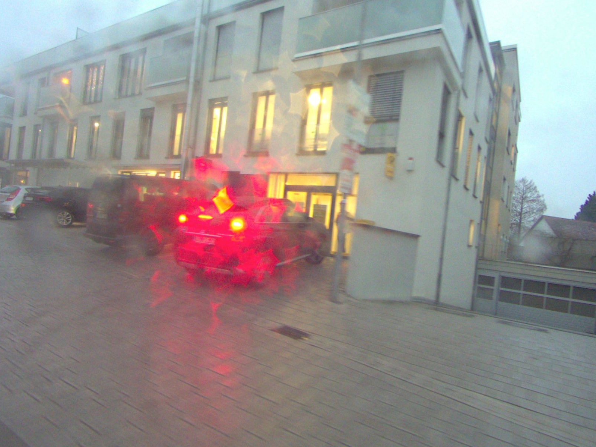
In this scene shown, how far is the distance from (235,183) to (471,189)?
10870mm

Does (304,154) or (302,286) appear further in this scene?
(304,154)

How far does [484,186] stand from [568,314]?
7511 mm

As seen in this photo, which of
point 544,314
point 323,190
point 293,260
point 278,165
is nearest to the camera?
point 293,260

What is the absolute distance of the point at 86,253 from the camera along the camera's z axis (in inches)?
362

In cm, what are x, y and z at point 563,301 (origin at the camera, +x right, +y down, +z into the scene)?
(1357, 382, 1848)

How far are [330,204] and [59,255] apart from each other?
808cm

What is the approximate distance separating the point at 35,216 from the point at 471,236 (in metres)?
19.3

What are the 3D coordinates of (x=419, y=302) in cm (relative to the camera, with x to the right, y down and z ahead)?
(354, 221, 1059)

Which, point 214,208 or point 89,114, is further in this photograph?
point 89,114

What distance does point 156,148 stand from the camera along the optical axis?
58.8 feet

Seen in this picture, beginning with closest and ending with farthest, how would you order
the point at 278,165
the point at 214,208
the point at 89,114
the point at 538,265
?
the point at 214,208 → the point at 278,165 → the point at 89,114 → the point at 538,265

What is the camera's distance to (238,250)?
6.52 m

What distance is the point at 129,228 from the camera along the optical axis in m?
8.92

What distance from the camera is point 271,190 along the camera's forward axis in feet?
50.1

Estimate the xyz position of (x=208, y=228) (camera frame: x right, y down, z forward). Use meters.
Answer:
(-1.60, 0.08, 6.64)

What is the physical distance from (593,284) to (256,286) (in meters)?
18.9

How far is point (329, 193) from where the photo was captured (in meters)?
12.6

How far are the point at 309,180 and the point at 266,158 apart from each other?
6.46 feet

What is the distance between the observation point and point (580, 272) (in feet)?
59.1

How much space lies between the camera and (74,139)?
23411 mm

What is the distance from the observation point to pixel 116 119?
20.4m

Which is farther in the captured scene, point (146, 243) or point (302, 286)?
point (146, 243)
